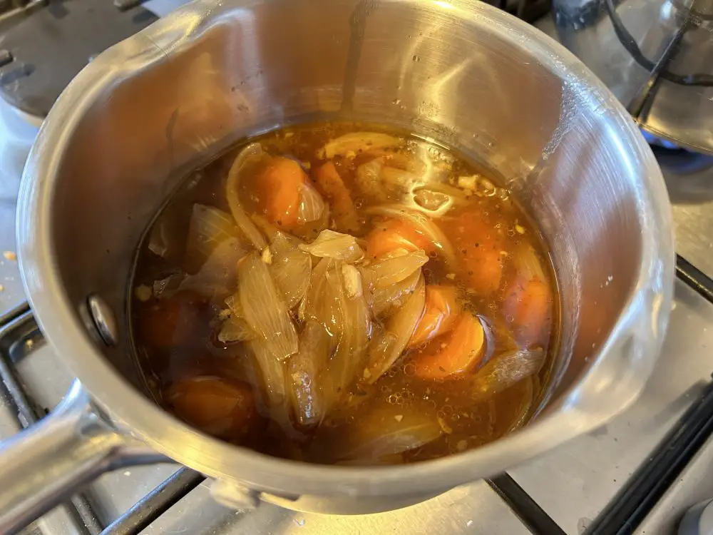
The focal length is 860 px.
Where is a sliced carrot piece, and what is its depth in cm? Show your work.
Pixel: (214, 404)
Opposite edges: (166, 392), (257, 416)
Size in pixels = √((257 − 166)² + (416 − 392)²) = 94 px
True size ≈ 2.8 cm
Distance from the camera = focal length × true size ÷ size in pixels = 860 × 2.8 ÷ 94 = 25.6 cm
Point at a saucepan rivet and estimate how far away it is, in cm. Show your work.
Pixel: (103, 319)
Opposite edges: (92, 294), (114, 344)
Size in pixels = √((114 − 92)² + (344 − 294)²) = 55 px
True size ≈ 1.5 cm
Distance from the camera = focal length × true size ÷ size in pixels = 860 × 1.5 ÷ 55 = 23.5 cm
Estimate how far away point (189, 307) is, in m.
0.28
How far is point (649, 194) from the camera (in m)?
0.24
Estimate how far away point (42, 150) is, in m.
0.23
